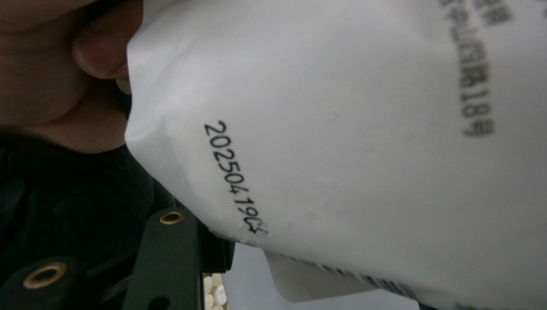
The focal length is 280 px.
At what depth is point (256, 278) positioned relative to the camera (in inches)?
8.64

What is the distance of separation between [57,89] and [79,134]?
2.9cm

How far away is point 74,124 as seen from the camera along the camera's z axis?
0.427 feet

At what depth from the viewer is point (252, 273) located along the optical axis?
226mm

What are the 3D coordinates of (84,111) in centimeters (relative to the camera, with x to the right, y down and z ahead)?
(-8.9, -2.0, 13.1)

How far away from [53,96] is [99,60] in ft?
0.106

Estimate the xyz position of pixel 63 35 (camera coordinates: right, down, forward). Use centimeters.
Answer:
(-7.1, -4.1, 9.5)

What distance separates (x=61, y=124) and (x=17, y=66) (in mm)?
38

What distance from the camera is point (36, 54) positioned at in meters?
0.094

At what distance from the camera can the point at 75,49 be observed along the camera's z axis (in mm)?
96

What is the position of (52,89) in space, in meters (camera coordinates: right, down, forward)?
(-0.086, -0.025, 0.109)

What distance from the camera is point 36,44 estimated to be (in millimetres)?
92

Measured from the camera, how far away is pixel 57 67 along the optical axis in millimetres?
102

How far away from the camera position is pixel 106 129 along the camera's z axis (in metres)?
0.139

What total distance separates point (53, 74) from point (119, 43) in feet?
0.101

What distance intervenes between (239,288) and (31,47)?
0.202 meters

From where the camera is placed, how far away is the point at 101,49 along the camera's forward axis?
0.096 meters
